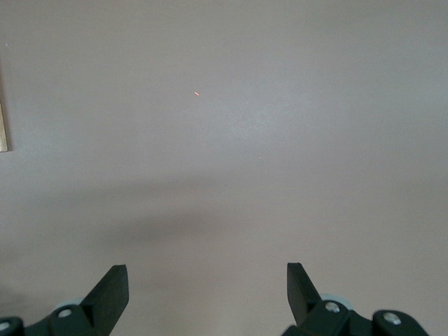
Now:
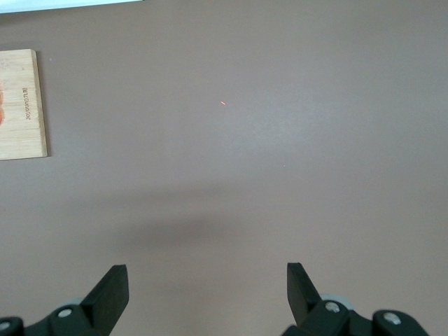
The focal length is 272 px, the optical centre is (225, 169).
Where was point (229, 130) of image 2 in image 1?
[203, 122]
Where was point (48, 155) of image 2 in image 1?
[8, 149]
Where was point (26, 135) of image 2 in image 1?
out of view
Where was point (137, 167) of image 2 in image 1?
[107, 161]
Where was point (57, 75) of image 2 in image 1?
[15, 62]
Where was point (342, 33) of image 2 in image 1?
[317, 22]
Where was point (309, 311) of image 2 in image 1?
on the gripper
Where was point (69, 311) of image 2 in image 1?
on the gripper
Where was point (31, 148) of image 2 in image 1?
out of view
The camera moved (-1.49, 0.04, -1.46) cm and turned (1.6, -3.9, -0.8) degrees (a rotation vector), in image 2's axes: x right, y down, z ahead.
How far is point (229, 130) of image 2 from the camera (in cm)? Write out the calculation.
Match in image 1: (203, 122)
Lens distortion: small
Corrected for the turn = (203, 122) rotated by (-1.6, 3.9, 0.8) degrees = (222, 130)
Parallax in x = 222 - 229 = -7 px, too small to triangulate
Depth ~ 60.6 cm
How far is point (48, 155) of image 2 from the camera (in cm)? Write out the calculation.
Match in image 1: (8, 149)
Lens distortion: small
Corrected for the turn = (8, 149) rotated by (-1.6, 3.9, 0.8) degrees = (37, 155)
Parallax in x = 37 - 48 = -11 px
Pixels from centre = 37 - 225 = -188 px
Depth = (focal length * move right - pixels from centre * move ahead) / parallax = (272 * (-1.49) - (-188) * (-1.46)) / (-11) = (-405.28 - 274.48) / (-11) = -679.76 / (-11) = 61.8 cm
